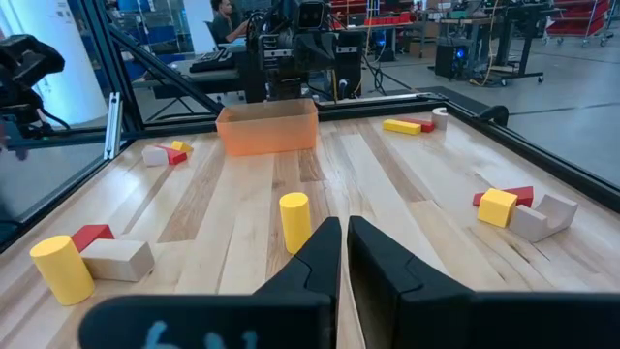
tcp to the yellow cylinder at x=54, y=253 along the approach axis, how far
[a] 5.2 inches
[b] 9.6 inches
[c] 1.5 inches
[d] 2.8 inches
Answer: [a] 5.2 inches
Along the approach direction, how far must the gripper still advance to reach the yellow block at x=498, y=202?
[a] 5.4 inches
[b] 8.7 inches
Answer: [b] 8.7 inches
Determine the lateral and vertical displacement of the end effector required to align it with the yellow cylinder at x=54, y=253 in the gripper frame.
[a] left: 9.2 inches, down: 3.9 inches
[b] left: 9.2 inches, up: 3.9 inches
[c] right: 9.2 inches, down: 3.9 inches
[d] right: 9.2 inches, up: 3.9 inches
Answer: [a] left: 9.2 inches, down: 3.9 inches
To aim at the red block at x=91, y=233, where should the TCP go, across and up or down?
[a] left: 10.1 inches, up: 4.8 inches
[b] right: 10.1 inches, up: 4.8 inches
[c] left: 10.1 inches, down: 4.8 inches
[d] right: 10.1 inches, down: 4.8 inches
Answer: [c] left: 10.1 inches, down: 4.8 inches
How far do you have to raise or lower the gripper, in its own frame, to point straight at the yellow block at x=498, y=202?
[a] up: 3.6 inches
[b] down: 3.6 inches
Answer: [b] down: 3.6 inches
